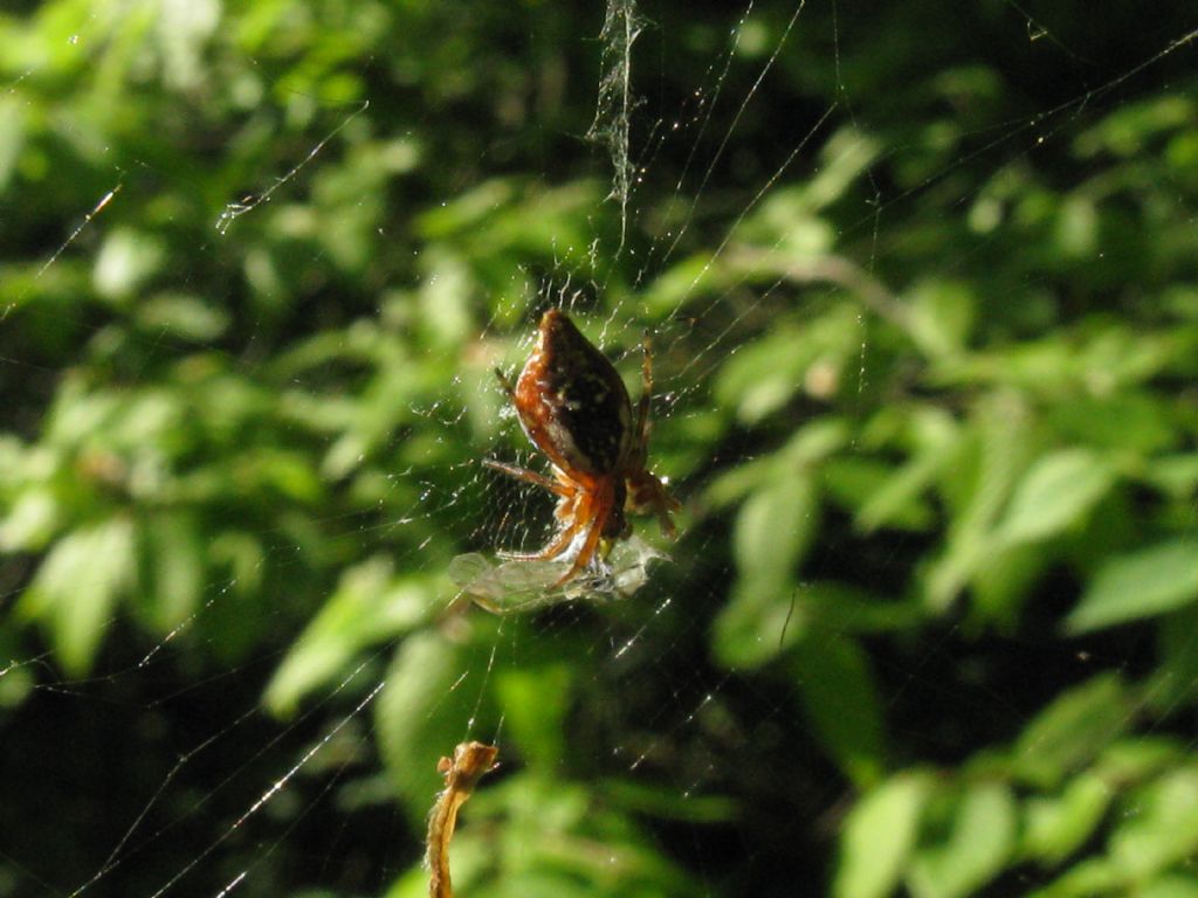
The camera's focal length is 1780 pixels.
From where the picture was taken, the point at (460,614) is about 40.7 centimetres away.
The distance between the camera and the green leaf at (431,712) comes out to 39.6 centimetres.
The 3D distance between the green leaf at (431,712) and the point at (460,614) comes to 2.4 centimetres.
